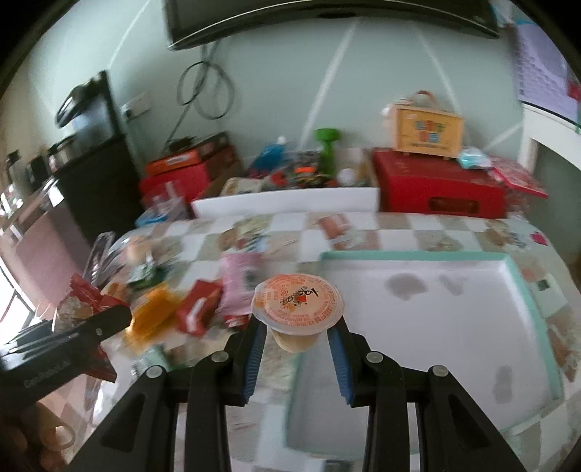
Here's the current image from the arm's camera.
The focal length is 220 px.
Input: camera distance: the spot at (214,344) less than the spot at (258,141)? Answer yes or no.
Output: Yes.
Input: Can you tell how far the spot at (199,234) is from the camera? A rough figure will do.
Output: In camera coordinates, the spot at (199,234) has a depth of 411 mm.
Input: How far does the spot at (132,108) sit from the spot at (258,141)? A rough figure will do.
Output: The vector from the spot at (258,141) to the spot at (132,108) has a length of 601 mm.
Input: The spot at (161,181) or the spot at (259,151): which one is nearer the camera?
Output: Between the spot at (161,181) and the spot at (259,151), the one more in the foreground is the spot at (161,181).
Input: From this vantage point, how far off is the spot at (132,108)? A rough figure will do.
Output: The distance from the camera to the spot at (132,108) is 586 mm.
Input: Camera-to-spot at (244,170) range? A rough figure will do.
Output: The spot at (244,170) lies at roughly 727 mm from the camera.
